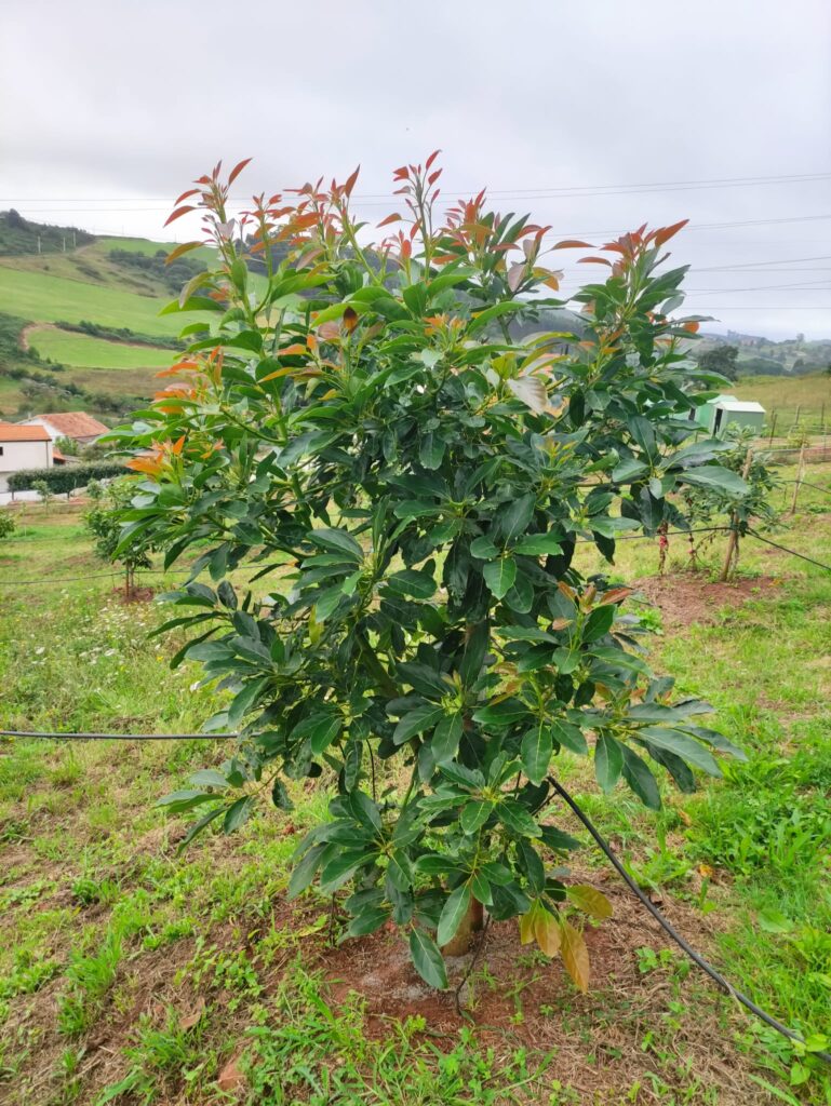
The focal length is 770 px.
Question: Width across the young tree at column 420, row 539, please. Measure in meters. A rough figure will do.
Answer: 1.5 metres.

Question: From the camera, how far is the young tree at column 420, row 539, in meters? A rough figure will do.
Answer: 1.9 metres.

